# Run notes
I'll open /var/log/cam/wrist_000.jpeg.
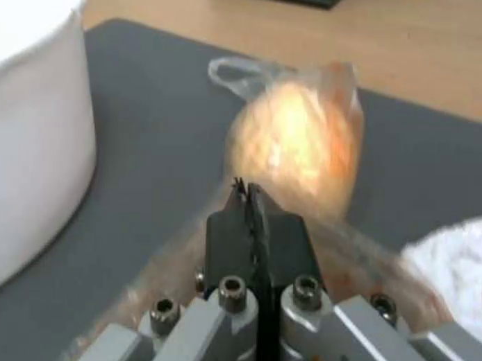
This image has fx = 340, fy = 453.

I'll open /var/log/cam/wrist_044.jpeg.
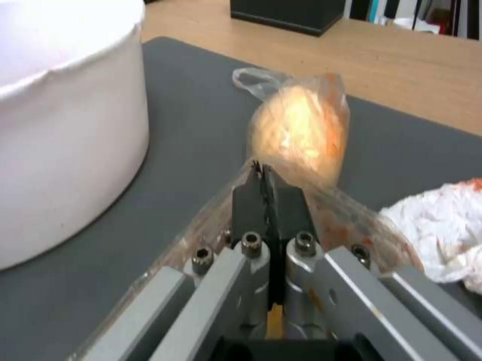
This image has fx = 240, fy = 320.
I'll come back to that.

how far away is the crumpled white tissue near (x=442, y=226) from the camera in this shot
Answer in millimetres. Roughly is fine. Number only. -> 152
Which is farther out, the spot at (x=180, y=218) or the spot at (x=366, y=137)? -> spot at (x=366, y=137)
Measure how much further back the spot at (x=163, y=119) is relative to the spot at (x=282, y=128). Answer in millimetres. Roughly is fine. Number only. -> 97
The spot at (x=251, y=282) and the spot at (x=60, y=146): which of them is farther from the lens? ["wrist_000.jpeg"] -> spot at (x=60, y=146)
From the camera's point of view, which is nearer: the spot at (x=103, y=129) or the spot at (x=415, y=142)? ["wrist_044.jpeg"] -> spot at (x=103, y=129)
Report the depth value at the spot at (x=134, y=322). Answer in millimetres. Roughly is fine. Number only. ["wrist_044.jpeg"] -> 61
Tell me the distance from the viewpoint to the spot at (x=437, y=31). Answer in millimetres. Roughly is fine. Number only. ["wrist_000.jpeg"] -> 392
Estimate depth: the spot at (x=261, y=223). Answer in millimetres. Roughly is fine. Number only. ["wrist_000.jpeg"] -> 115
